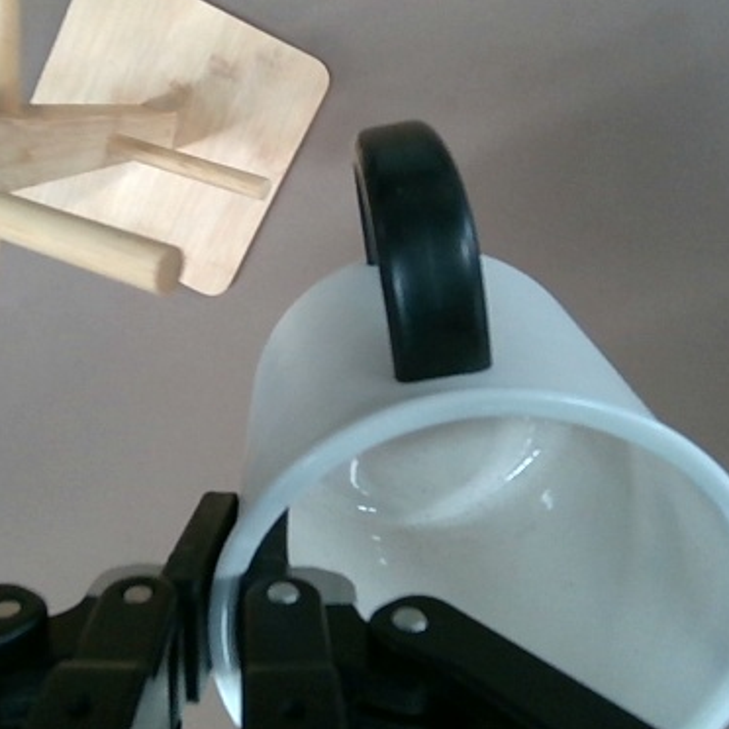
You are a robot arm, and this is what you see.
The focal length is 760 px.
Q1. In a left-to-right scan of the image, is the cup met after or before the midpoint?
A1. after

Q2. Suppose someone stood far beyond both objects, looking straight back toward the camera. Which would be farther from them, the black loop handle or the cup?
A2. the black loop handle

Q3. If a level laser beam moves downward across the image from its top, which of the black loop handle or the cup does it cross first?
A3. the black loop handle

